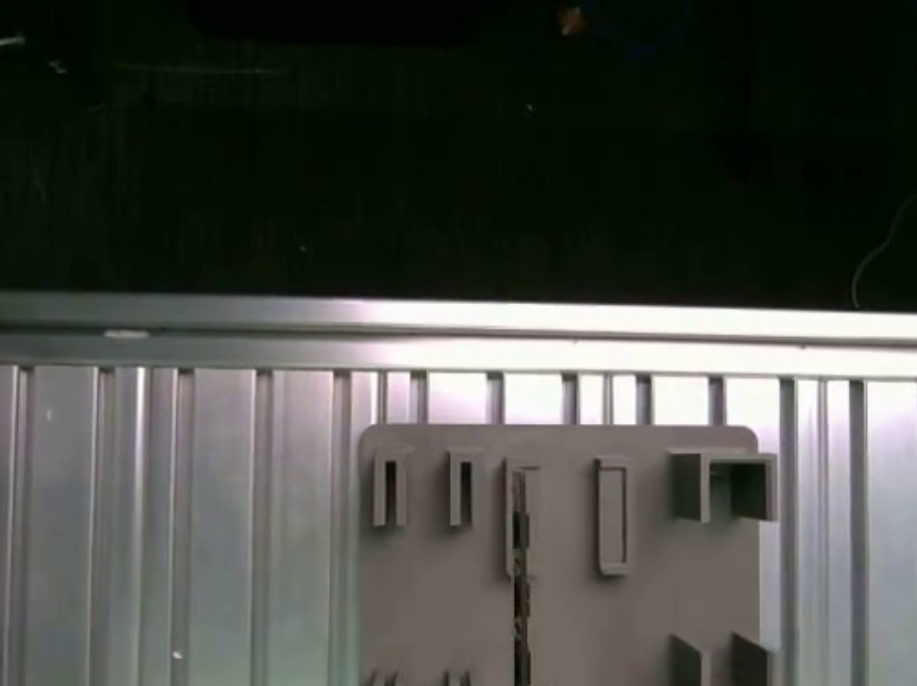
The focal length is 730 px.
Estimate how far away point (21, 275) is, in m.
1.139
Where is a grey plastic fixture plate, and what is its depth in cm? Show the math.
Pixel: (645, 514)
Endpoints: (361, 614), (758, 614)
Apparent span = 758 - 361 = 397 px
True span ≈ 20.6 cm
Distance from the camera = focal length · true span / apparent span = 730 · 20.6 / 397 = 37.9 cm
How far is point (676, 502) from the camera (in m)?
0.373
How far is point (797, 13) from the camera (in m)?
1.245
